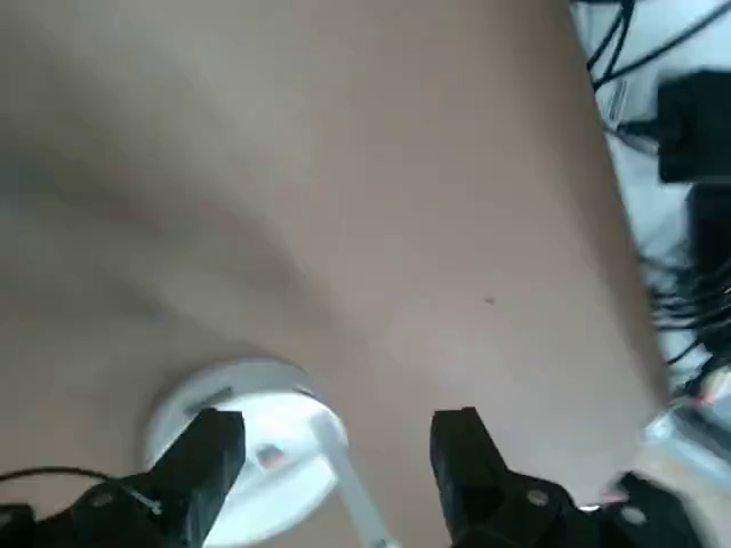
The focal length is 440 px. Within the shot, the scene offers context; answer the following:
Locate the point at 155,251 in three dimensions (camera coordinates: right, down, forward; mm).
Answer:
(-109, -14, 226)

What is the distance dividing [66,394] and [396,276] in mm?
202

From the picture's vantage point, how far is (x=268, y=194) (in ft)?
0.787

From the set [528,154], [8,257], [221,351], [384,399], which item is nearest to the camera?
[8,257]

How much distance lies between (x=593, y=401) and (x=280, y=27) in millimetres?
477

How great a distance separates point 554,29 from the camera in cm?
27.7

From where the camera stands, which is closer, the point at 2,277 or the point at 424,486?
the point at 2,277

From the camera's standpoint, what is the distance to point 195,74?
0.203 meters

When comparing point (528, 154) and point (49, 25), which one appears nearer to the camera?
point (49, 25)

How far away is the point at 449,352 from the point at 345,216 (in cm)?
15.1

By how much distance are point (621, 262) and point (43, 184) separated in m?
0.434

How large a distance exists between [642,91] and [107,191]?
36.5 centimetres

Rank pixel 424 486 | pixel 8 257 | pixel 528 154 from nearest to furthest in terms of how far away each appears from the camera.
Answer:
pixel 8 257 < pixel 528 154 < pixel 424 486

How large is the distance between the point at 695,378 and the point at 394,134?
531mm

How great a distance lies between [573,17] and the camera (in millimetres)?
280

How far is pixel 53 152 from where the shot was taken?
0.627ft

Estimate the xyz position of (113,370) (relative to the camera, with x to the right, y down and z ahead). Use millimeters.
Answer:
(-140, 50, 240)

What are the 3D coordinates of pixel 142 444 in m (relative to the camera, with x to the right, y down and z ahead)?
(-0.138, 0.101, 0.266)

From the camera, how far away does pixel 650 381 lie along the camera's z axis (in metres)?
0.529

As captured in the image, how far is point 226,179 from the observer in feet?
0.746

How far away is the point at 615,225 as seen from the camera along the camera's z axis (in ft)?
1.248

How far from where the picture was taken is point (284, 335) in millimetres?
279

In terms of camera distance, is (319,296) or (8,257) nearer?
(8,257)
